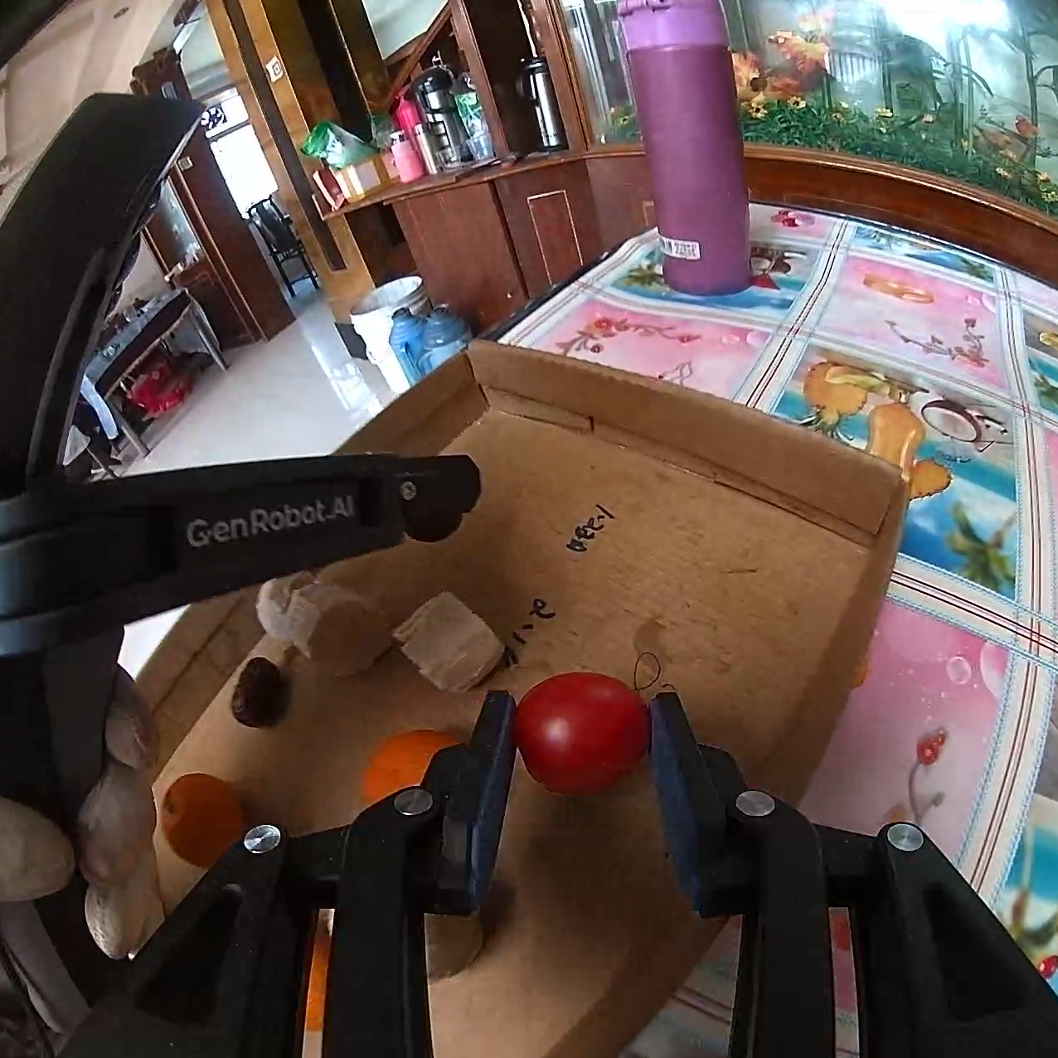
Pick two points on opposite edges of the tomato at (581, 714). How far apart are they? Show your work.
Real size ~ 3.0 cm
Opposite edges: (581, 672), (581, 793)
Apparent size = 793 - 672 = 121 px
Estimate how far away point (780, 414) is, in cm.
21.2
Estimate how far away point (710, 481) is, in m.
0.189
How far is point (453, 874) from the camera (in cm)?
6.7
